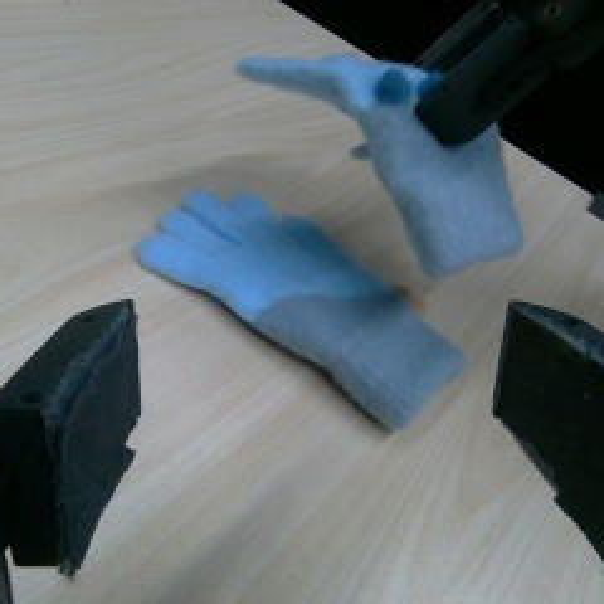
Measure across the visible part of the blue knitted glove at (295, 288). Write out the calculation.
Actual size ≈ 12.8 cm
Endpoints: (177, 210), (441, 385)
Size in the image = √((441 - 177)² + (385 - 210)²) = 317 px
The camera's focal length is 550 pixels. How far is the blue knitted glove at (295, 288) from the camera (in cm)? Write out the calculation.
Depth = focal length · actual size / size in the image = 550 · 12.8 / 317 = 22.2 cm
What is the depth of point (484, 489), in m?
0.189
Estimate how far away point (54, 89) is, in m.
0.283
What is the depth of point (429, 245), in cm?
18.0
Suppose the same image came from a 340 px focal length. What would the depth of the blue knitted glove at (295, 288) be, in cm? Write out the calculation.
Depth = focal length · actual size / size in the image = 340 · 12.8 / 317 = 13.7 cm
